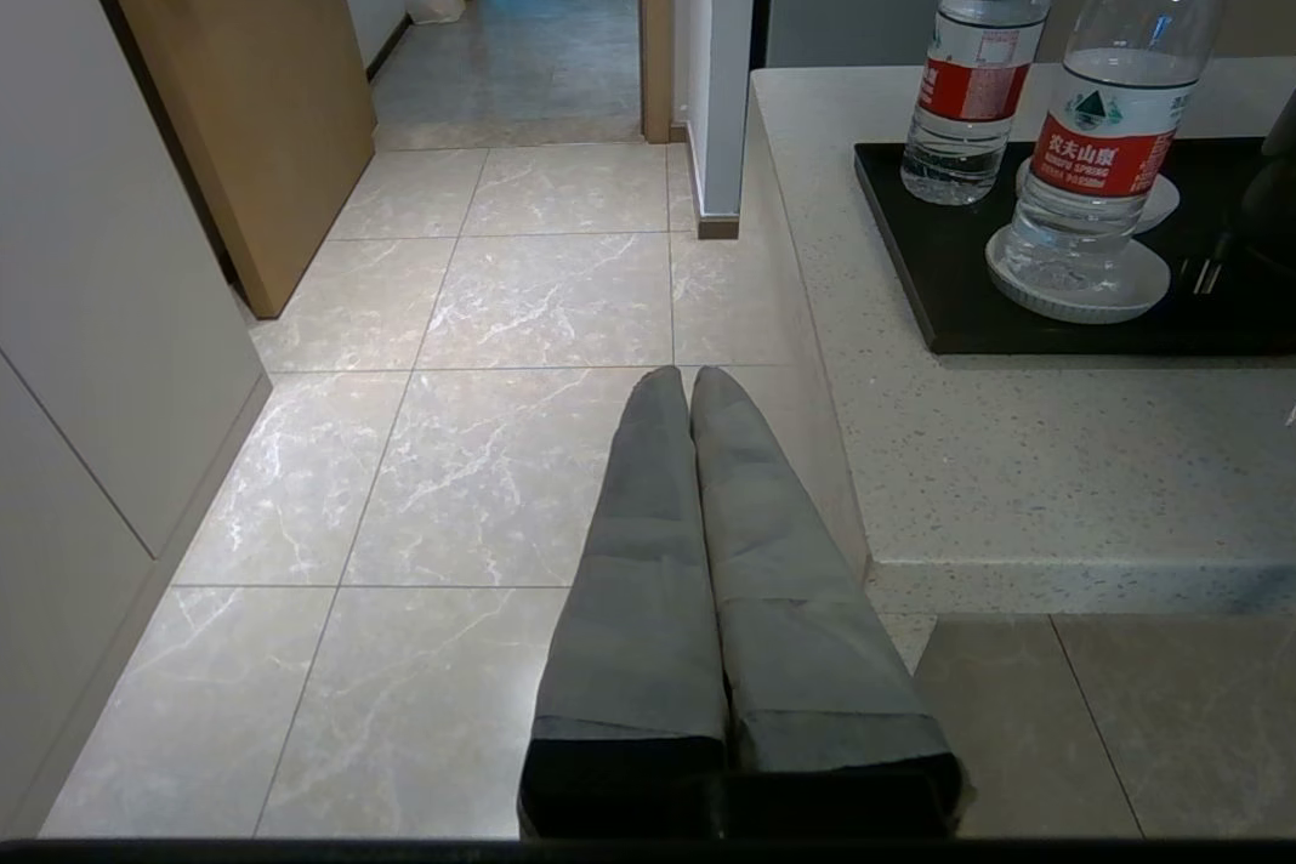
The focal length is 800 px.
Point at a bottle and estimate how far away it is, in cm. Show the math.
Location: (987, 30)
Opposite edges: (921, 80), (1016, 102)
Apparent size = sqrt((1016 - 921)^2 + (102 - 80)^2) = 98 px
True size: about 6.1 cm
Depth = focal length * true size / apparent size = 800 * 6.1 / 98 = 49.8 cm
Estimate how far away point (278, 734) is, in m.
1.194
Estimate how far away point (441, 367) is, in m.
1.900
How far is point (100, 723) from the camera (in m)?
1.210
